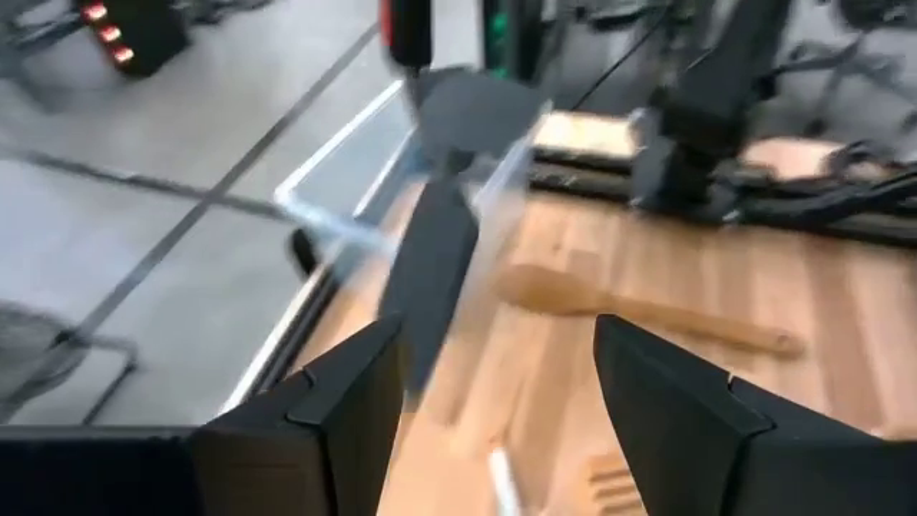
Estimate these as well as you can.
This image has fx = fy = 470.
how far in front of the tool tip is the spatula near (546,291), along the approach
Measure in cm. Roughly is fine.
roughly 38 cm

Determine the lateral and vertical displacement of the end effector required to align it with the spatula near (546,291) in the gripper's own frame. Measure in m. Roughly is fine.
0.08 m to the right and 0.15 m down

